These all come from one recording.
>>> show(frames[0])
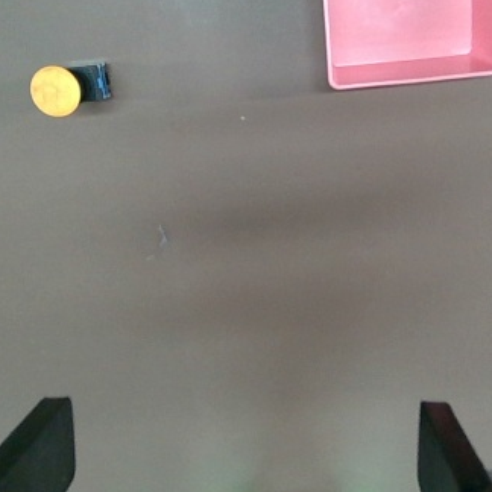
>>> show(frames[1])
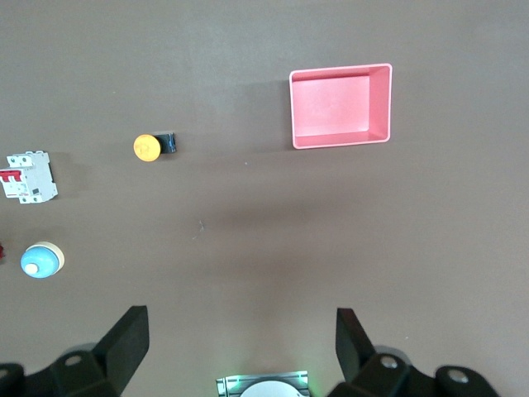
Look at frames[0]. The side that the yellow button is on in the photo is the left.
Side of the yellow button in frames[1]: left.
